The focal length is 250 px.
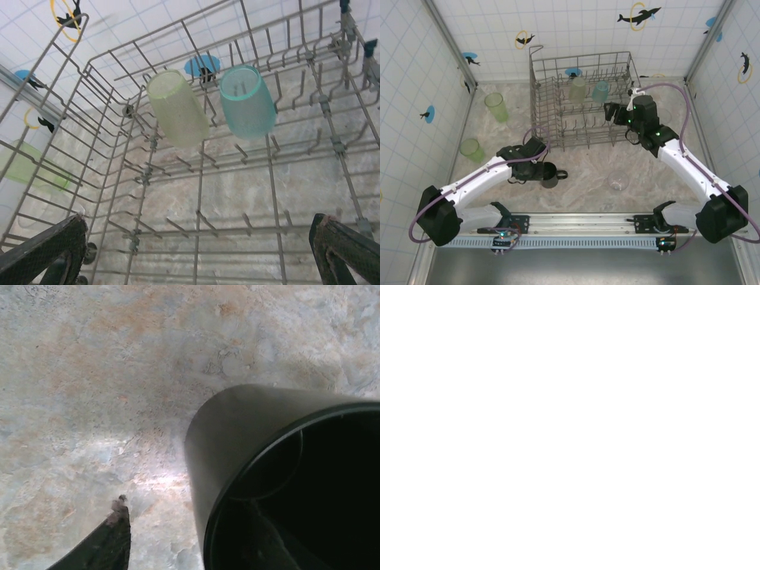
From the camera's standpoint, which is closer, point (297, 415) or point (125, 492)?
point (297, 415)

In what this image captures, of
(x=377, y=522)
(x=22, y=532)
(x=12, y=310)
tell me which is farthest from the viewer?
(x=22, y=532)

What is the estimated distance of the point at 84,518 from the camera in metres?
0.166

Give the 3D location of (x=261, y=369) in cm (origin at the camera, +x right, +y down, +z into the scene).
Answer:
(4.3, -3.5, 15.4)

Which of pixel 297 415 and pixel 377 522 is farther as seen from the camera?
pixel 377 522

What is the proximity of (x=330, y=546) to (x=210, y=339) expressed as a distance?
0.408ft

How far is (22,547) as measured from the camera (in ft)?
0.547

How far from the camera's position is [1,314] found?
13.6 centimetres

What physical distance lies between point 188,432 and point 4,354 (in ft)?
0.374

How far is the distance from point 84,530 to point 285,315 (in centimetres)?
18.6

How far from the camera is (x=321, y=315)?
15.0 cm

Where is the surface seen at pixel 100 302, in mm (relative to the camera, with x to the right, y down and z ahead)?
(-50, -69, 139)

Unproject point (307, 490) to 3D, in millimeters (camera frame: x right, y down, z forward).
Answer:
(69, 37, 150)

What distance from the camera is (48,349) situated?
141 millimetres

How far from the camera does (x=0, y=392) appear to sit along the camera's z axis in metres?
0.144

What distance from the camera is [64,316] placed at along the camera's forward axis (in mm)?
138

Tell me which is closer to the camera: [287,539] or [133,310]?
[287,539]

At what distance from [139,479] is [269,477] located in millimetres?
84

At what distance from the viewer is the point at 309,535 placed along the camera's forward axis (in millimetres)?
133

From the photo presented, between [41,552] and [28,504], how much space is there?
0.036m

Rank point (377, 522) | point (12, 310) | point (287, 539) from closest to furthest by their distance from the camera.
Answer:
point (287, 539), point (377, 522), point (12, 310)

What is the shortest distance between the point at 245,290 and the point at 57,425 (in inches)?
5.32

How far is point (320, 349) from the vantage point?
0.507ft
